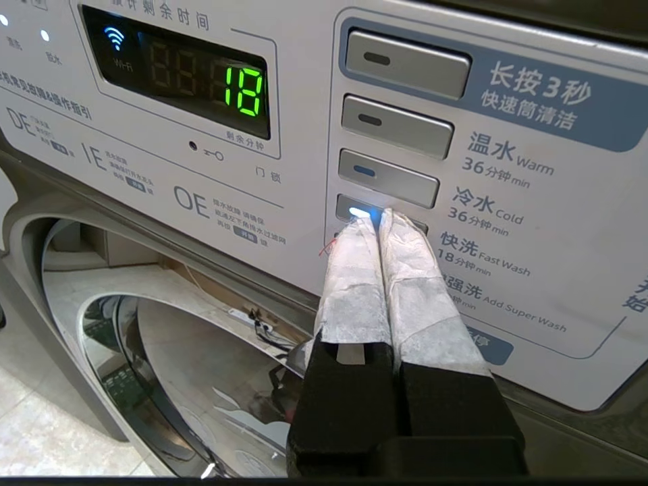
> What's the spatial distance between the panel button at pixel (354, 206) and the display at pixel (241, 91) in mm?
46
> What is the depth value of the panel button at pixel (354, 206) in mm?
131
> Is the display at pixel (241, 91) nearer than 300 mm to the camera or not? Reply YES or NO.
YES
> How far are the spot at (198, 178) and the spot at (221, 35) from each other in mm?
57
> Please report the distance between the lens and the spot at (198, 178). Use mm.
160
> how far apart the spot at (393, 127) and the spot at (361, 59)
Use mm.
18
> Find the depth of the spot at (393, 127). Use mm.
107
